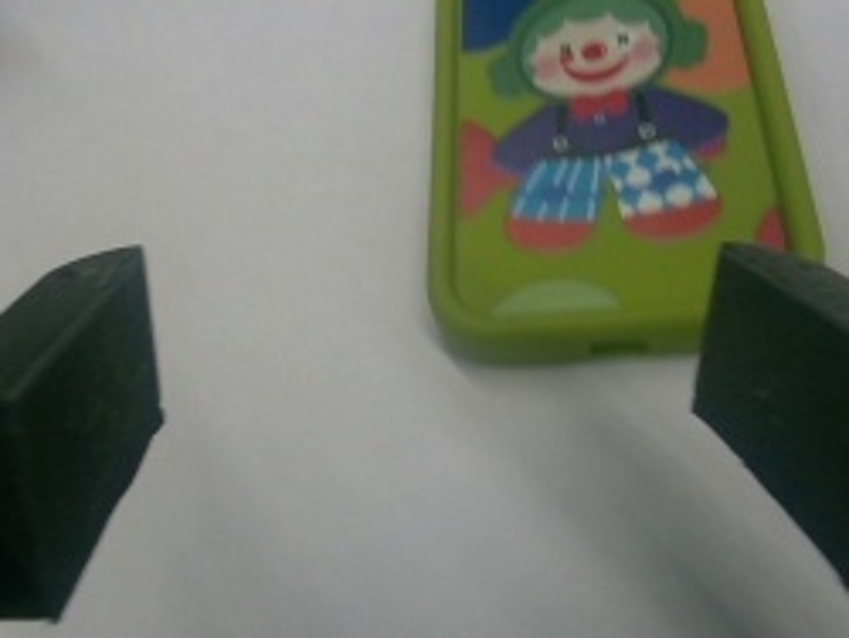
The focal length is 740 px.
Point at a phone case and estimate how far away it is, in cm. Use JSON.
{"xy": [619, 154], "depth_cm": 15.8}
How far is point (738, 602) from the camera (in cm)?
12.3
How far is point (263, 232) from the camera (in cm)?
19.3
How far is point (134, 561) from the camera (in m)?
0.163
